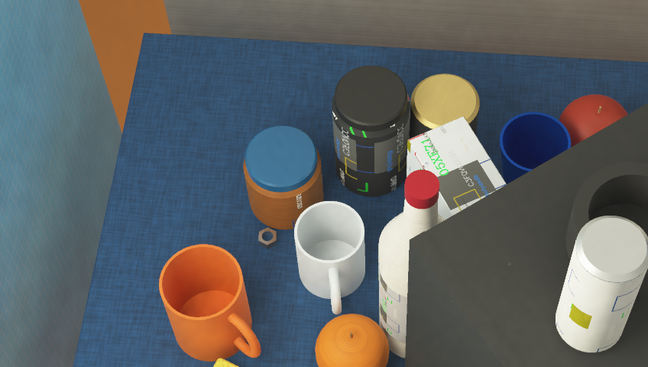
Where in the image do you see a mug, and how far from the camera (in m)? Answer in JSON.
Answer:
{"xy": [328, 242], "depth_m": 1.424}

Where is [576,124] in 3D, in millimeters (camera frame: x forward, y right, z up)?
(1413, 276, 65)

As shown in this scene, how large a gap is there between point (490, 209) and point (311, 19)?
2.352 feet

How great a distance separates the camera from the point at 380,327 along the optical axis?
1.321 metres

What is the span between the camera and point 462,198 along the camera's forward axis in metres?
1.253

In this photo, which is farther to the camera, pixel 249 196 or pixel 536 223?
pixel 249 196

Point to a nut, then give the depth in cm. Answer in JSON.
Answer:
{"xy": [265, 233], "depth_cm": 143.1}

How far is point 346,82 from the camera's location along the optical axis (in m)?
1.353

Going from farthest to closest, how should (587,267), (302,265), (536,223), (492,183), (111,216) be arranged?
(111,216) > (302,265) > (492,183) > (536,223) > (587,267)

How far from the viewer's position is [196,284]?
4.524 ft

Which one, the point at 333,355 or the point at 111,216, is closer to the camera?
the point at 333,355

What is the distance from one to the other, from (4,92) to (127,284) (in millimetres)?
250

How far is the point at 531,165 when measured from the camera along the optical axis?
1463 mm

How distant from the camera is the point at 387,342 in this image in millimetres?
1316

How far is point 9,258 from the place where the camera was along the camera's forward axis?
1.369m

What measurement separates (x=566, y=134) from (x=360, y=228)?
0.809 feet

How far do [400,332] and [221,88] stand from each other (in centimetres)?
40.6

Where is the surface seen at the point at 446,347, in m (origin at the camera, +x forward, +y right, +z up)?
(1.129, 0.107, -0.143)

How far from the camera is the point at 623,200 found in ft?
3.516
